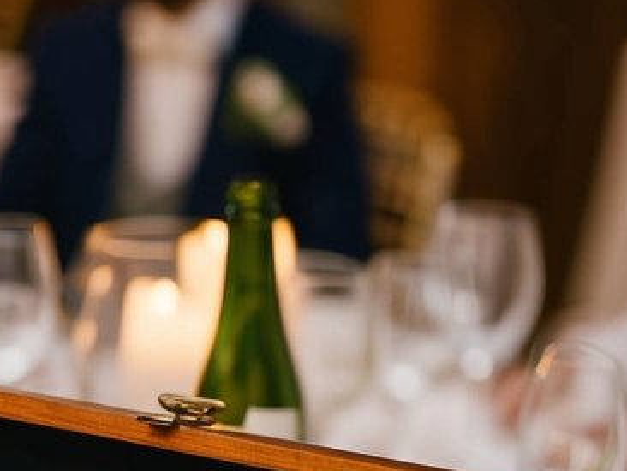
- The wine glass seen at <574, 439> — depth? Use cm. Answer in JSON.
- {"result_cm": 185.7}
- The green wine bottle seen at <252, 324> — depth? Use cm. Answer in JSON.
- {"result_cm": 188.9}
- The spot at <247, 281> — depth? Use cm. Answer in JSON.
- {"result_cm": 184.6}
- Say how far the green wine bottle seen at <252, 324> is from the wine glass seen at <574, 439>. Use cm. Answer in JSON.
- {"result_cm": 18.2}
